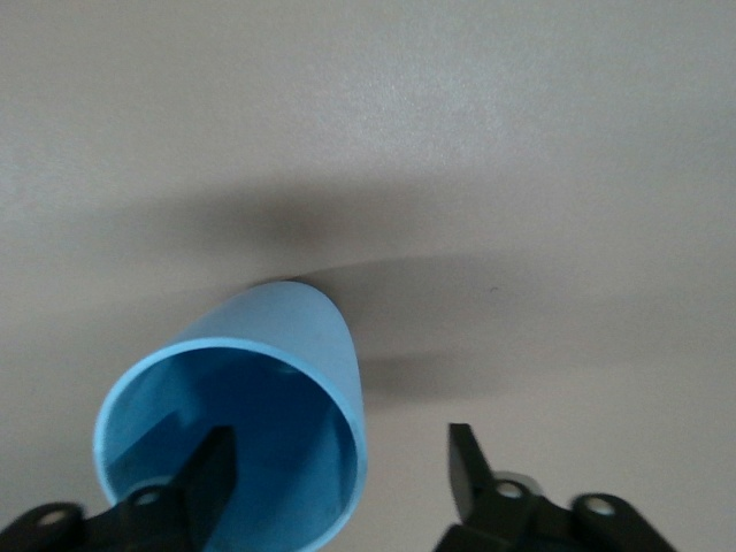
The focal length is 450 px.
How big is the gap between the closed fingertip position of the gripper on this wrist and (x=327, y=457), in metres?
0.020

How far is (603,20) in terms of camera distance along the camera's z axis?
19.4 cm

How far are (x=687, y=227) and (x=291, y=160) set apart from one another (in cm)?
19.7

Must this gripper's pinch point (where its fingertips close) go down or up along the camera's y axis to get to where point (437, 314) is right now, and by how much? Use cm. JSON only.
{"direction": "up", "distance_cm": 4.1}

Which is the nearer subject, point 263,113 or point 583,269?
point 263,113

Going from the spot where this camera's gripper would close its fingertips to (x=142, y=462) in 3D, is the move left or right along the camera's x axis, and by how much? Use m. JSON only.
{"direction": "left", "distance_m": 0.067}

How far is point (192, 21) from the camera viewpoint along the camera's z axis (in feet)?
0.634

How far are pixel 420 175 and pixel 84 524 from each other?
0.580 ft

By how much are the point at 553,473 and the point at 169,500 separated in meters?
0.222

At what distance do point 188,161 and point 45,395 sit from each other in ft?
0.504

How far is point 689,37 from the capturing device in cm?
19.6

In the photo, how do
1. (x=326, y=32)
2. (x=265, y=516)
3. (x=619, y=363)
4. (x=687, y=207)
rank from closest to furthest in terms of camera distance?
(x=265, y=516)
(x=326, y=32)
(x=687, y=207)
(x=619, y=363)

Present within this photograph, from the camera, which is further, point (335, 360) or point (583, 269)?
point (583, 269)

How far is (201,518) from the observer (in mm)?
124

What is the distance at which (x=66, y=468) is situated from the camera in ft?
0.831

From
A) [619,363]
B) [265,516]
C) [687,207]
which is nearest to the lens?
[265,516]

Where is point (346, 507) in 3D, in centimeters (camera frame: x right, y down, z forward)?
(-0.8, 7.2, 13.8)

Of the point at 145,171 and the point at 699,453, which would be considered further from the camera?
the point at 699,453

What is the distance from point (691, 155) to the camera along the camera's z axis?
0.210 metres

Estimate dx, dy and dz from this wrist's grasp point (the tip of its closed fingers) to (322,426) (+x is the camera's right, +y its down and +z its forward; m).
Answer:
(-0.011, 0.007, 0.037)

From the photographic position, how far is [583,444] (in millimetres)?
251

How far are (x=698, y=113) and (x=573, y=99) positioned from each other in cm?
5.9

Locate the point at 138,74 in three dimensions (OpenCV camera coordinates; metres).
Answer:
(-0.105, -0.092, 0.199)

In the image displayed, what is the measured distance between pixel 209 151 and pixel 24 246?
0.351 ft

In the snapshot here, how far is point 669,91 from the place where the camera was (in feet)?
0.662

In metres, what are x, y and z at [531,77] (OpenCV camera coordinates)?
(0.073, -0.091, 0.200)

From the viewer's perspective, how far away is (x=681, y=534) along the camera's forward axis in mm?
268
